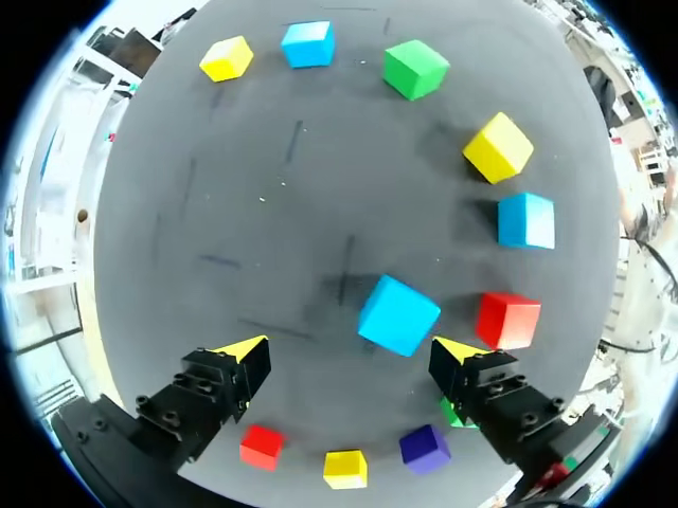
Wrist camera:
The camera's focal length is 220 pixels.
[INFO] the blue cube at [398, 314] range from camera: 99 millimetres
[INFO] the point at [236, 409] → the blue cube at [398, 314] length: 81 millimetres
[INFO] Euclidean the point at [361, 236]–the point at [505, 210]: 94 millimetres
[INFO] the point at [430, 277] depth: 129 millimetres
